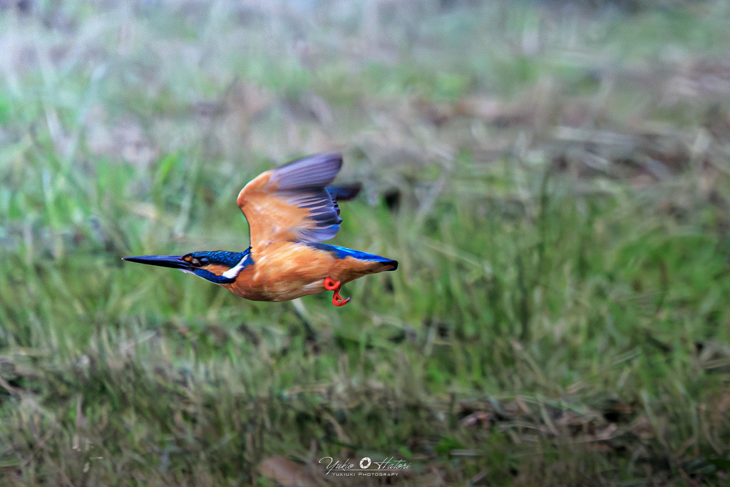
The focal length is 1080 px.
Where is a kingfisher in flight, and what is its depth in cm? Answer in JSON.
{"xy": [285, 237], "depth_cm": 65.7}
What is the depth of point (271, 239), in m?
0.661
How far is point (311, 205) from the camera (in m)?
0.659
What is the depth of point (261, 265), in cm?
63.1
